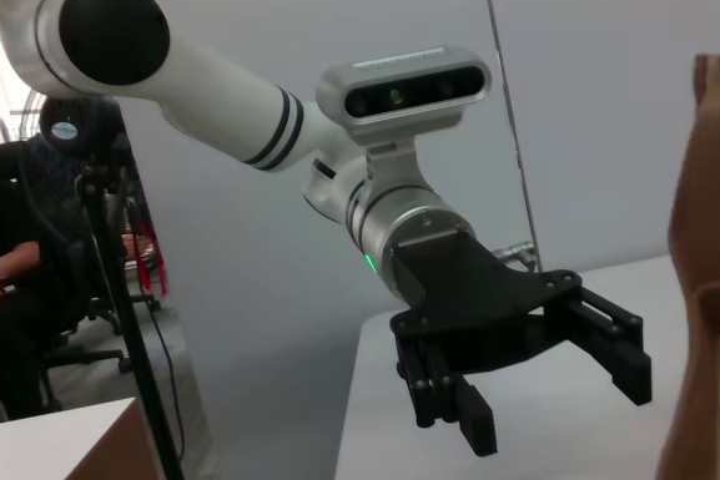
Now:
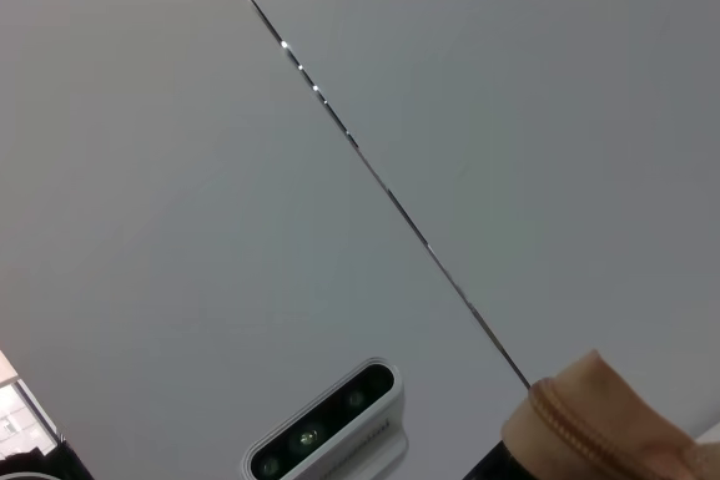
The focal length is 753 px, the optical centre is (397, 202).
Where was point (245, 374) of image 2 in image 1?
[289, 57]
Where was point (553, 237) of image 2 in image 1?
[602, 52]
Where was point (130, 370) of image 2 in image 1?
[190, 10]
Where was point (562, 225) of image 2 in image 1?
[614, 45]
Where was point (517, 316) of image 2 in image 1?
[540, 107]
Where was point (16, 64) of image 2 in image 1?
out of view
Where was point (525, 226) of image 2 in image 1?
[584, 33]
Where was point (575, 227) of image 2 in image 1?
[625, 52]
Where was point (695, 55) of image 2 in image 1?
out of view
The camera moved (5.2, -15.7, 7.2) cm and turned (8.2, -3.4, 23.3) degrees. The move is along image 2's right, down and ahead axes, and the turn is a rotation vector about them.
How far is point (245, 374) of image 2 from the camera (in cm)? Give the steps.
Match in image 1: (289, 57)
Lens distortion: small
Without the rotation = (289, 57) rotated by (-8.2, 3.4, -23.3) degrees = (308, 209)
Parallax in y = 209 - 374 = -165 px
Pixels from centre = 209 - 202 = 7 px
Depth = (focal length · move down - pixels from centre · move ahead) / parallax = (753 · (-15.7) - 7 · 7.2) / (-165) = (-11822.1 - 50.4) / (-165) = -11872.5 / (-165) = 72.0 cm
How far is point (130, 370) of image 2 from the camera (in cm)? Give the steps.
Match in image 1: (190, 10)
Lens distortion: small
Without the rotation = (190, 10) rotated by (-8.2, 3.4, -23.3) degrees = (204, 205)
Parallax in y = 205 - 370 = -165 px
Pixels from centre = 205 - 202 = 3 px
Depth = (focal length · move down - pixels from centre · move ahead) / parallax = (753 · (-15.7) - 3 · 7.2) / (-165) = (-11822.1 - 21.6) / (-165) = -11843.7 / (-165) = 71.8 cm
